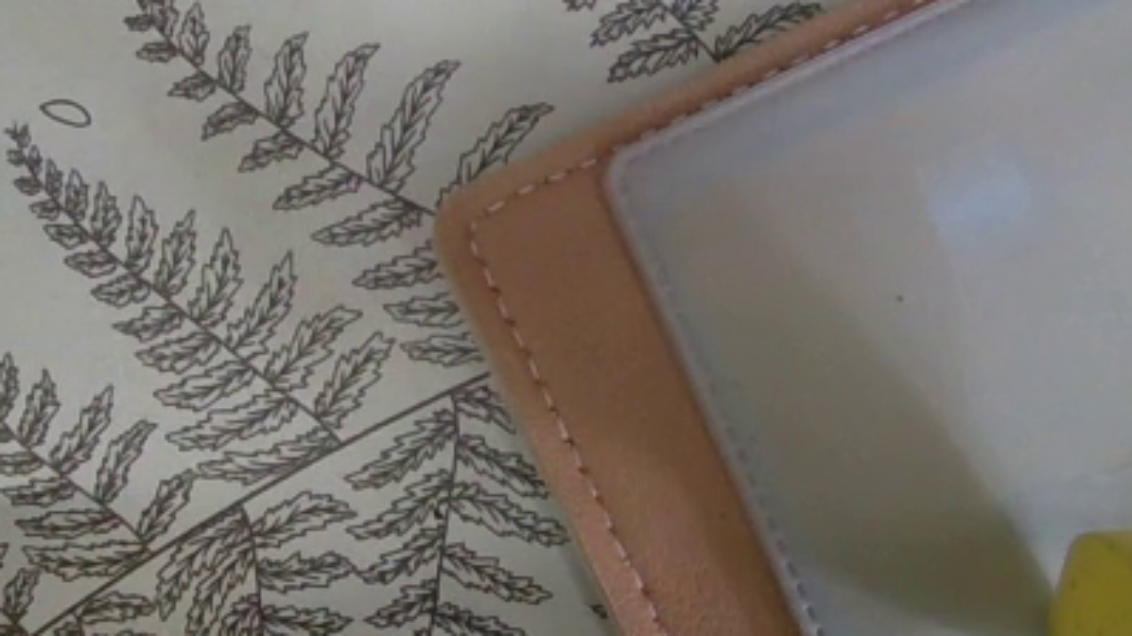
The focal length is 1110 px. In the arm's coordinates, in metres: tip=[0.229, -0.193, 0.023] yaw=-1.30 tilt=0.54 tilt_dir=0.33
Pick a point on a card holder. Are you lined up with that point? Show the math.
Card holder: pixel (985, 268)
Spot straight below the gripper: (504, 570)
Error right in the image ≈ 0.045 m
Error up in the image ≈ 0.028 m
Image right, in the arm's axes = (cos(yaw), sin(yaw)) = (cos(-1.30), sin(-1.30)) = (0.267, -0.964)
Image up, in the arm's axes = (-sin(yaw), cos(yaw)) = (0.964, 0.267)
Move = error right × image right + error up × image up = 0.045 × (0.267, -0.964) + 0.028 × (0.964, 0.267) = (0.039, -0.036) m
New position = tip + move = (0.229, -0.193) + (0.039, -0.036) = (0.268, -0.229) m
Length of the move = √(0.039² + (-0.036)²) = 0.053 m
Lined up (within 0.02 m)? 0.053 ≥ 0.02, so no
